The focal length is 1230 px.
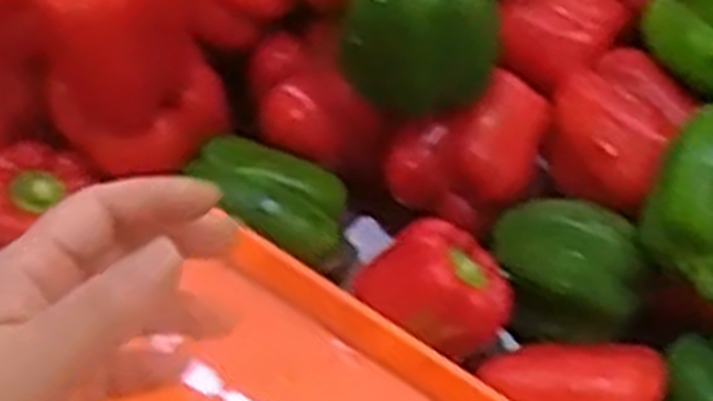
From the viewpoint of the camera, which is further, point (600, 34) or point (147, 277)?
point (600, 34)

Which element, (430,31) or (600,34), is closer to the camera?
(430,31)

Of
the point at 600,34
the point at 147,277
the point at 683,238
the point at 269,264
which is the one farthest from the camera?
the point at 600,34

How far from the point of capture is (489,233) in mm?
673

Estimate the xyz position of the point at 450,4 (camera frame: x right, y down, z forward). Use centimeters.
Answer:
(4.9, -10.2, 63.4)

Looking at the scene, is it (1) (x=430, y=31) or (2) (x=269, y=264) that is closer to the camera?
(2) (x=269, y=264)

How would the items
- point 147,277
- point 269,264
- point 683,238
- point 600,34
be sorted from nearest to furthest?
point 147,277
point 269,264
point 683,238
point 600,34

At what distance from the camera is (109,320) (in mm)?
379

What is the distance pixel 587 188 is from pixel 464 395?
0.200 metres

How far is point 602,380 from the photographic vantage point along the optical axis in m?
0.597

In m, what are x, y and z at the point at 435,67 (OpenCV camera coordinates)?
(0.042, -0.071, 0.654)

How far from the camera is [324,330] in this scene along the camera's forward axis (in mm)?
552

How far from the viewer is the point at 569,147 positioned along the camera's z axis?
2.299 feet

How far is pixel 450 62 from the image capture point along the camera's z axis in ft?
2.154

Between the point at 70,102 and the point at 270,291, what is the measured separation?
0.736 ft

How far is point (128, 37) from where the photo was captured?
625 mm

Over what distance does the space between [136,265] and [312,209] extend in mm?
299

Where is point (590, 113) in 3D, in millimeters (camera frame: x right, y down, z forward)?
(134, -50, 697)

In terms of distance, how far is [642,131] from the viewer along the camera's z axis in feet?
2.260

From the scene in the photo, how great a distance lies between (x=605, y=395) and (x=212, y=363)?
19.2cm

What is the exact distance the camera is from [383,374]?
54.8cm

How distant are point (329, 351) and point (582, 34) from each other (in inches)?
11.05

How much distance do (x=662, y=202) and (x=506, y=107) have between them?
11.5 centimetres
